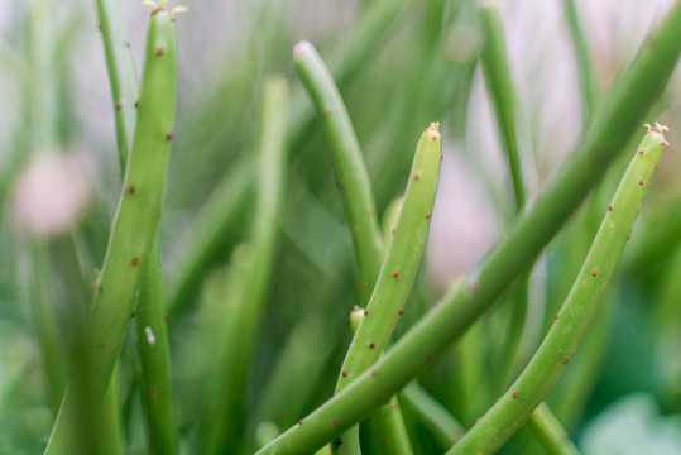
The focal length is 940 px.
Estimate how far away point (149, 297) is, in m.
0.27
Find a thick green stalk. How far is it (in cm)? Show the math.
Pixel: (397, 260)
Opposite edges: (341, 389), (437, 127)
Size in the image = √((437 − 341)² + (389 − 127)²) = 279 px
True size ≈ 7.2 cm
Distance = focal length × true size ÷ size in the image = 940 × 7.2 ÷ 279 = 24.3 cm
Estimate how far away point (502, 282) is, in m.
0.20
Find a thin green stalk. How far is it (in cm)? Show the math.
Pixel: (344, 163)
Opposite edges: (306, 42), (379, 350)
Size in the image = √((379 − 306)² + (350 − 42)²) = 317 px
True size ≈ 9.9 cm
Distance = focal length × true size ÷ size in the image = 940 × 9.9 ÷ 317 = 29.4 cm
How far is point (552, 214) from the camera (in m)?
0.20
